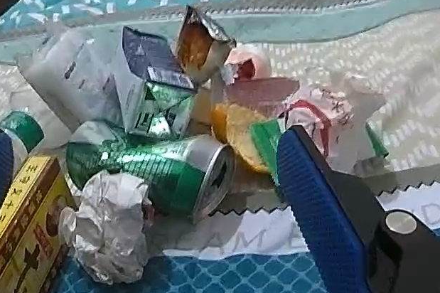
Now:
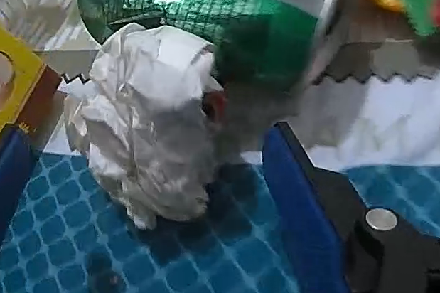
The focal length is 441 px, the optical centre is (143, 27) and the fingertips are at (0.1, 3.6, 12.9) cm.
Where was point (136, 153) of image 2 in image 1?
[105, 234]
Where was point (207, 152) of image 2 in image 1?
[143, 241]
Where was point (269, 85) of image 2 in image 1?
[178, 212]
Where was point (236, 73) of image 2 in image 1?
[159, 202]
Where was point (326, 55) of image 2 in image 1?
[217, 199]
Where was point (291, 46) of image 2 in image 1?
[190, 188]
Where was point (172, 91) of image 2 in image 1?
[127, 200]
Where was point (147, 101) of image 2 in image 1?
[114, 205]
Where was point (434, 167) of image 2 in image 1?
[282, 255]
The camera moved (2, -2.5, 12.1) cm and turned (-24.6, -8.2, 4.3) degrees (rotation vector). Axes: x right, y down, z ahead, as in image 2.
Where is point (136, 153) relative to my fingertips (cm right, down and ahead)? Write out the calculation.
Match in image 1: (105, 234)
Lens distortion: too large to triangulate
Estimated depth ≈ 12.2 cm
Right of the camera = (x - centre x) · depth / focal length = (136 - 143) · 12.2 / 441 = -0.2 cm
Down from the camera = (y - centre y) · depth / focal length = (153 - 27) · 12.2 / 441 = 3.5 cm
Offset = (right, down, depth) - fingertips = (-0.2, 3.5, 12.2) - (0.1, 3.6, 12.9) = (-0.3, -0.1, -0.7) cm
If I closed now, would that point be between the fingertips? yes
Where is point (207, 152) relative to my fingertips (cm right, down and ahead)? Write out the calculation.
Match in image 1: (143, 241)
Lens distortion: too large to triangulate
Estimated depth ≈ 12.5 cm
Right of the camera ≈ 1.9 cm
Down from the camera ≈ 3.7 cm
Offset = (right, down, depth) - fingertips = (1.9, 3.7, 12.5) - (0.1, 3.6, 12.9) = (1.8, 0.1, -0.4) cm
If I closed now, would that point be between the fingertips? yes
